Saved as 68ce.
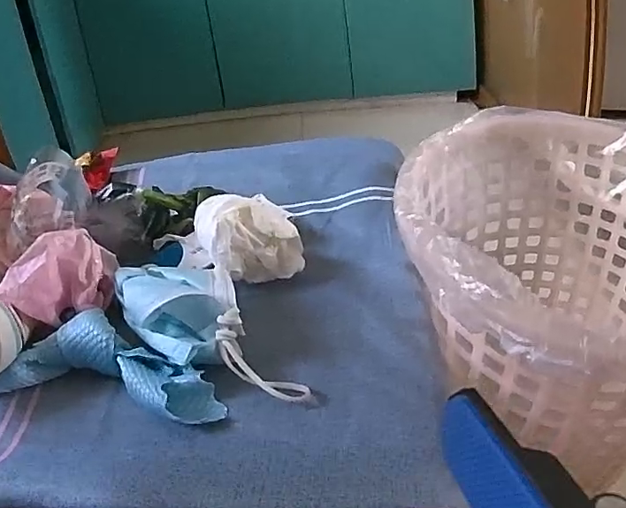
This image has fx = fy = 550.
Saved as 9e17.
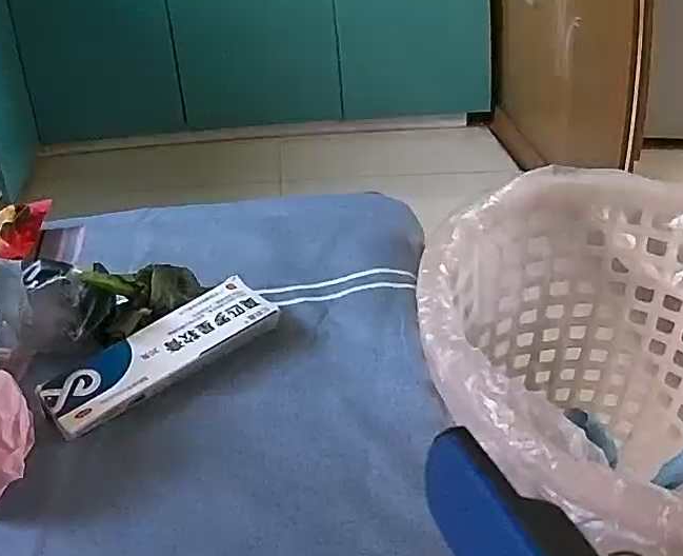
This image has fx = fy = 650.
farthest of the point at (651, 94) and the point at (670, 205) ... the point at (651, 94)
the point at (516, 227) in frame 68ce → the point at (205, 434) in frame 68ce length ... 33.8 centimetres
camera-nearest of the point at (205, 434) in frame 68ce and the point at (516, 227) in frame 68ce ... the point at (205, 434) in frame 68ce
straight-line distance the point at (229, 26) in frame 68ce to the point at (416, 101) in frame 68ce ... 65.8 centimetres
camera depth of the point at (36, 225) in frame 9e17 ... 44.0 centimetres
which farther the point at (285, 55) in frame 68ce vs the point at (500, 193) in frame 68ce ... the point at (285, 55) in frame 68ce
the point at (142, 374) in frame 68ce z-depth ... 27.4 centimetres
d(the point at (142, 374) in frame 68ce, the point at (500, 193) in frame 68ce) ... 32.7 centimetres
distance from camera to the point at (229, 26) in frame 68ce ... 156.1 centimetres
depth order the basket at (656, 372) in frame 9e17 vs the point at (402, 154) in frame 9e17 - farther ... the point at (402, 154) in frame 9e17
